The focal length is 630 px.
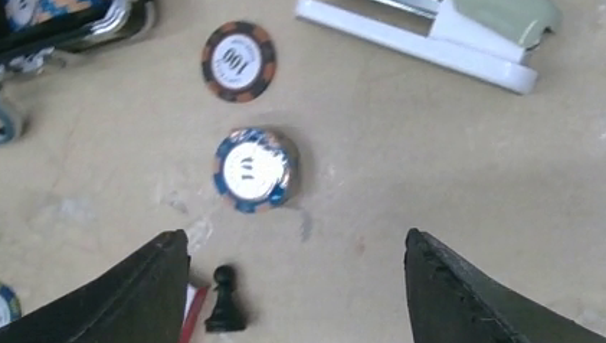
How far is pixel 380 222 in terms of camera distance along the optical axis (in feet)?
0.947

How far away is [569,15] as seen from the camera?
0.838ft

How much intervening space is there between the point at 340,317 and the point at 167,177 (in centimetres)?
11.5

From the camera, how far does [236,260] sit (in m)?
0.316

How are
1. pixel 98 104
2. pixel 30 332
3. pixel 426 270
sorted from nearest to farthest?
1. pixel 30 332
2. pixel 426 270
3. pixel 98 104

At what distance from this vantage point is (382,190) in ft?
0.943

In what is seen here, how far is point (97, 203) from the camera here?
0.346m

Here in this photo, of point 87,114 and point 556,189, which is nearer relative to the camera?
point 556,189

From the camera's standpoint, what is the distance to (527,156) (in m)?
0.264

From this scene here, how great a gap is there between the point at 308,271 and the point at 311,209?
3.0 centimetres

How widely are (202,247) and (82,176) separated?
0.083m

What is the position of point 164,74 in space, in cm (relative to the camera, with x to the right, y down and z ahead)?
(-7.2, -5.1, 32.5)

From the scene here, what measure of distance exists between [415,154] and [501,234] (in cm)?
5.1

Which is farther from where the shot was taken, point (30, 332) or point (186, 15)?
point (186, 15)

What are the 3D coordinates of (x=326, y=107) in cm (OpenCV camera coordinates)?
(1.1, -3.0, 29.5)

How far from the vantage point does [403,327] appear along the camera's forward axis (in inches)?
11.32

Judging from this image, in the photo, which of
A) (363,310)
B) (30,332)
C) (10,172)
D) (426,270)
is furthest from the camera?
(10,172)

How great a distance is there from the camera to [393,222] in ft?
0.940

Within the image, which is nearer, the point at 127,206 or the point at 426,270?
the point at 426,270

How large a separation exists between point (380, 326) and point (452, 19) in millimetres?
141

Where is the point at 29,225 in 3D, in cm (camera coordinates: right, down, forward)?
(-16.0, 3.2, 36.4)

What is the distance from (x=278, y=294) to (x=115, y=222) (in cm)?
10.2

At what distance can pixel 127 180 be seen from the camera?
0.337 metres
